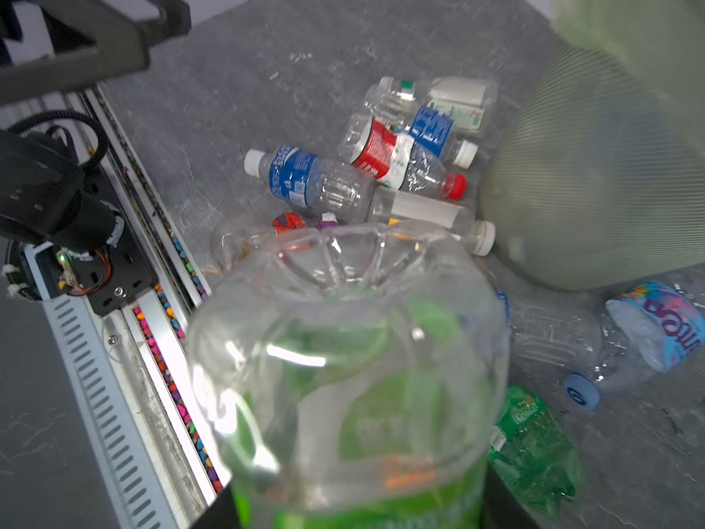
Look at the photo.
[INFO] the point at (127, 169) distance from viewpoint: 42 centimetres
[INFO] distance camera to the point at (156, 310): 37 centimetres
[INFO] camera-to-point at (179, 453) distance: 32 centimetres
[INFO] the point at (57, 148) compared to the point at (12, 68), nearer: The point at (12, 68)
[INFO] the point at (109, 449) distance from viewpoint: 33 centimetres
